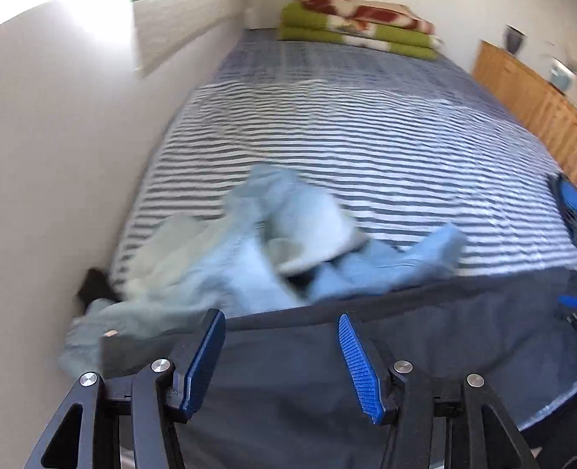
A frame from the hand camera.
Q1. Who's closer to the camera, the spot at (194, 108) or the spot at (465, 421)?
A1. In the comparison between the spot at (194, 108) and the spot at (465, 421), the closer to the camera is the spot at (465, 421).

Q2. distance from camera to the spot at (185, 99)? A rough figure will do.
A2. The distance between the lens and the spot at (185, 99) is 70 cm.

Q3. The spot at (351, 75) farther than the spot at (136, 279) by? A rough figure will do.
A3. The additional distance from the camera to the spot at (351, 75), beyond the spot at (136, 279), is 56 cm.

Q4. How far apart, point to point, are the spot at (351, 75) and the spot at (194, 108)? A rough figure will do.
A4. The spot at (194, 108) lies at a distance from the spot at (351, 75) of about 60 cm.

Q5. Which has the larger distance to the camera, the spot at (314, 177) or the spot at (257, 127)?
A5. Between the spot at (314, 177) and the spot at (257, 127), the more distant from the lens is the spot at (257, 127).

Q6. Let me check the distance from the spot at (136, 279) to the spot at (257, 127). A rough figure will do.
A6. The distance from the spot at (136, 279) to the spot at (257, 127) is 46 cm.

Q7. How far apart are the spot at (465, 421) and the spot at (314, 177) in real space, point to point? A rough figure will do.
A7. The Euclidean distance from the spot at (465, 421) to the spot at (314, 177) measures 47 cm.

